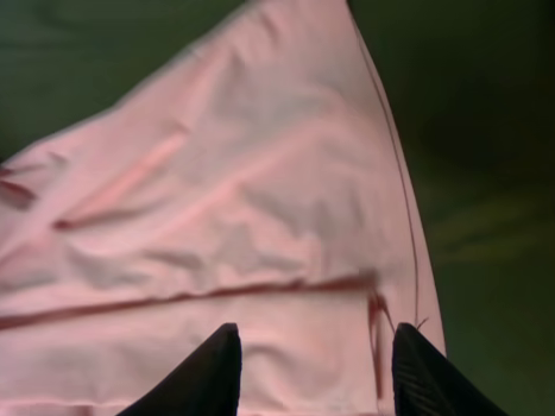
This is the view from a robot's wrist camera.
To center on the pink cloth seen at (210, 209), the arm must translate left.
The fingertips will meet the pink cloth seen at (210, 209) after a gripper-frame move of 80 mm left, 46 mm down and 188 mm forward.
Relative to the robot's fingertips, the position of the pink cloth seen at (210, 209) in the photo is higher.
